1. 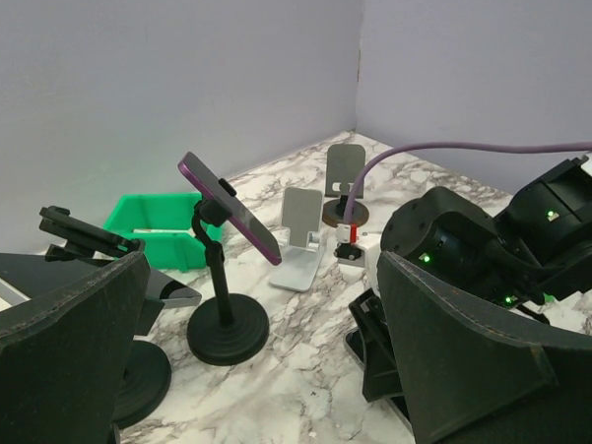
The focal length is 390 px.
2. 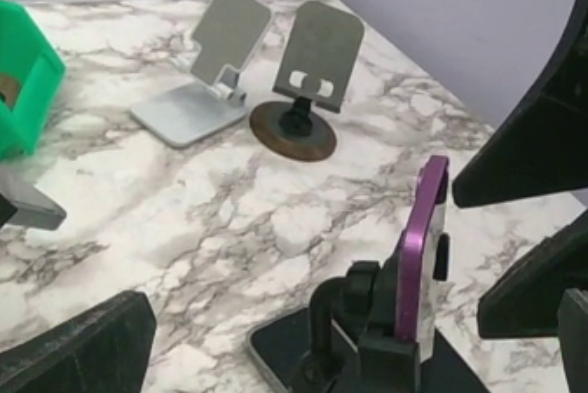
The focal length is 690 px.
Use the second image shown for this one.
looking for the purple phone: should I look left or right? right
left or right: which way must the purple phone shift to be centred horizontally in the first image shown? right
